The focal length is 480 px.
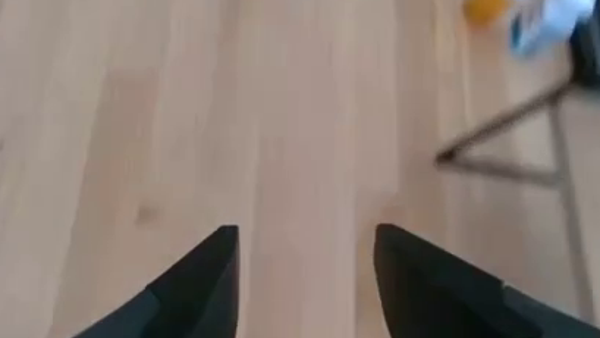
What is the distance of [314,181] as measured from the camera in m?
0.432

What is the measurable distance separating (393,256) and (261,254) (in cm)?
31.0

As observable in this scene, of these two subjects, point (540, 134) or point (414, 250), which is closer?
point (414, 250)

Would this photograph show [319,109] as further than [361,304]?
Yes

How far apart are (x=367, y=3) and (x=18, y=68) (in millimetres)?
355

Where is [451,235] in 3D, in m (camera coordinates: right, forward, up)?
(0.142, 0.462, -0.063)

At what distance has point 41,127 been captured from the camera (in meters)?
0.365

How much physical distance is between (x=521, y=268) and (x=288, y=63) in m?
0.301

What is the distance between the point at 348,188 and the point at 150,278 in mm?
191

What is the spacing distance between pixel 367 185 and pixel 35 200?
0.928ft

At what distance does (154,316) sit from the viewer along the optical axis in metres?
0.063

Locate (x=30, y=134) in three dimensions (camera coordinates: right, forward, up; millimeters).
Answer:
(-215, 361, 27)

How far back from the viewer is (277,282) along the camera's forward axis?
0.391 metres

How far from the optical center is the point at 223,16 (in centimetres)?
45.6

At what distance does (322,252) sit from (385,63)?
215 millimetres

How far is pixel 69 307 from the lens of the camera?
0.333m

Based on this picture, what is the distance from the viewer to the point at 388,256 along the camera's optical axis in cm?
9.7

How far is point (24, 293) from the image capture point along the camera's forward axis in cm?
32.5

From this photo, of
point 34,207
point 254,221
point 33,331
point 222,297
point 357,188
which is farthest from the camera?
point 357,188

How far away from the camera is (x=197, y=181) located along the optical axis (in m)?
0.395

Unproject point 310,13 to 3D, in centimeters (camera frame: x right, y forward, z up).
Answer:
(1.0, 49.3, 16.1)

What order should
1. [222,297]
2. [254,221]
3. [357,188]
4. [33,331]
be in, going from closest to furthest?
[222,297]
[33,331]
[254,221]
[357,188]
